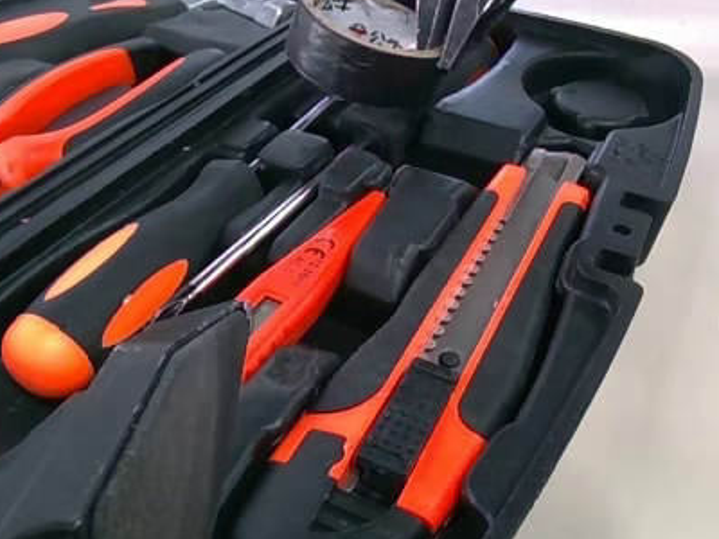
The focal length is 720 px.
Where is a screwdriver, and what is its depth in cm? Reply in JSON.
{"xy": [128, 277], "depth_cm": 17.4}
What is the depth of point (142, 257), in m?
0.18
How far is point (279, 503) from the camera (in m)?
0.13
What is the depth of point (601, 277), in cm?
17.2
